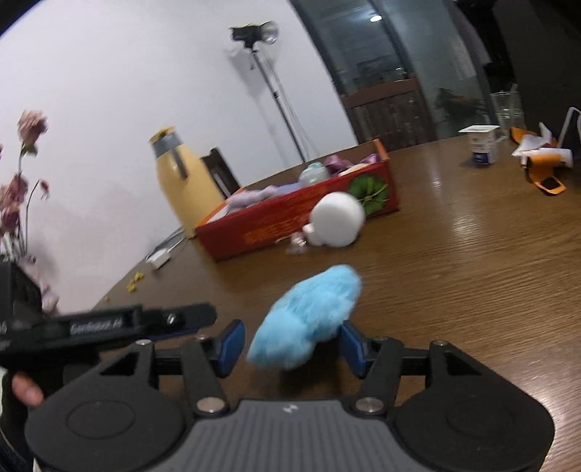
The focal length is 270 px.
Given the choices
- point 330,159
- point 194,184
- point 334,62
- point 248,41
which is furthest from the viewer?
point 334,62

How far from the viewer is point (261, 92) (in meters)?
1.760

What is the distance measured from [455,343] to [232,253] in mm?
370

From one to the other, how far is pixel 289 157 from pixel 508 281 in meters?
2.049

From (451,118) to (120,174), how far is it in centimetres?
217.8

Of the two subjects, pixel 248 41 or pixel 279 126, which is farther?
pixel 279 126

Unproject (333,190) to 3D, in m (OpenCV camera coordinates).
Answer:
(0.056, -0.095, 0.345)

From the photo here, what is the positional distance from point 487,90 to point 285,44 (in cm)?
155.8

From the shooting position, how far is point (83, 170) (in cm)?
64.6

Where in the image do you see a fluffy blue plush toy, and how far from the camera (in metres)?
[309, 320], 0.142 metres

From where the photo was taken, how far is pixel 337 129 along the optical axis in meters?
1.818

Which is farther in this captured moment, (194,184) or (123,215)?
(123,215)

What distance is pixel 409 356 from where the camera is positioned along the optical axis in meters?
0.087

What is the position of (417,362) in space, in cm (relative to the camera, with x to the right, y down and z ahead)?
(4.6, 3.6, 8.6)

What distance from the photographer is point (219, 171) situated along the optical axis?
4.134ft

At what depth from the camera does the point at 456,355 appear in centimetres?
7.7

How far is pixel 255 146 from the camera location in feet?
5.641

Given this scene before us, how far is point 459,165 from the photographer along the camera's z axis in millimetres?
394
